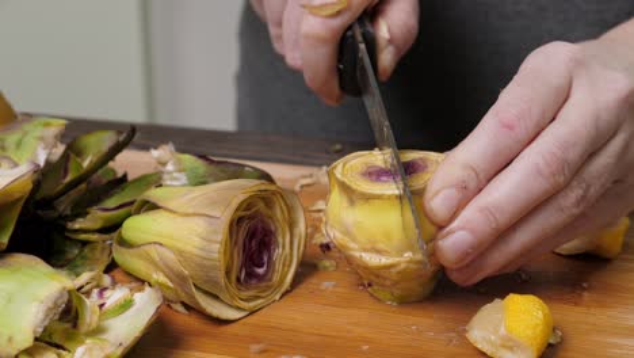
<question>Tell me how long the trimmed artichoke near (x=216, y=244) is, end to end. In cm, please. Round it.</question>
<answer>7</answer>
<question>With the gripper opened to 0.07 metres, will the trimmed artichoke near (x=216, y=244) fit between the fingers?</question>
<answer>Yes</answer>
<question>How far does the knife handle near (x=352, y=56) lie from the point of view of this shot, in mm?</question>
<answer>582</answer>
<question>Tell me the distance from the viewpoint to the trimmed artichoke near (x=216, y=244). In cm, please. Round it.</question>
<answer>51</answer>
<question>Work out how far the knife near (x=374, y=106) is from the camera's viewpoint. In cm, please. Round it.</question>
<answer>54</answer>
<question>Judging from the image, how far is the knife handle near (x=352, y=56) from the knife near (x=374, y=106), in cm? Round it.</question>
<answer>4</answer>
